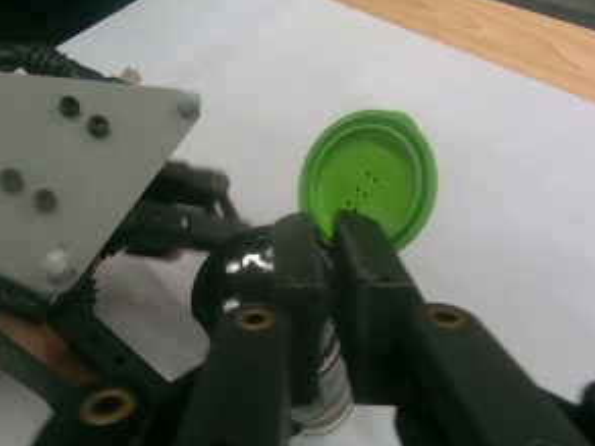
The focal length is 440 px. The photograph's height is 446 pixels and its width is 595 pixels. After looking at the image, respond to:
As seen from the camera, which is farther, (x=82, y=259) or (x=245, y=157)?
(x=245, y=157)

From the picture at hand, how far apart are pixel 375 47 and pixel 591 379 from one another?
0.254 metres

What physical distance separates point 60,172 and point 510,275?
0.666ft

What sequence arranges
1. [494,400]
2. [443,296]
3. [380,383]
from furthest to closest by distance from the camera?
[443,296] → [380,383] → [494,400]

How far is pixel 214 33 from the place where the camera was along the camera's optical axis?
38.0cm

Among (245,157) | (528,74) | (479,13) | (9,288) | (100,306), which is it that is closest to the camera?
(9,288)

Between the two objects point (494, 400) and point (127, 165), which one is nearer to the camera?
point (494, 400)

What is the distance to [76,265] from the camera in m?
0.087

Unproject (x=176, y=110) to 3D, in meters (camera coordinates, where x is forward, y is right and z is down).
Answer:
(0.108, -0.030, -0.027)

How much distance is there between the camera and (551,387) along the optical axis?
0.617ft

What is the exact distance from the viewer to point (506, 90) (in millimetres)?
288

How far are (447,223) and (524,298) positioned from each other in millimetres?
53

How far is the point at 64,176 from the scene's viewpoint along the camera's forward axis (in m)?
0.089

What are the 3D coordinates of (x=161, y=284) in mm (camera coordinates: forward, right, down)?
(245, -76, 34)

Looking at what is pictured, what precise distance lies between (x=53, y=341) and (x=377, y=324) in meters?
0.102

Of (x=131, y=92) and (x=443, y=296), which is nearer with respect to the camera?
(x=131, y=92)

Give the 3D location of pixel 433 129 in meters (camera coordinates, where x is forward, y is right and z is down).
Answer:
(0.280, 0.084, -0.059)

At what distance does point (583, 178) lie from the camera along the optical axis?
243mm

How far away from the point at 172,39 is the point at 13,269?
35.4cm

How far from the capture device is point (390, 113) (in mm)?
115

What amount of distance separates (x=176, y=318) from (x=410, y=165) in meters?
0.163

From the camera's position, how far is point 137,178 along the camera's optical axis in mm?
99

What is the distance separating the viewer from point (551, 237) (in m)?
0.227
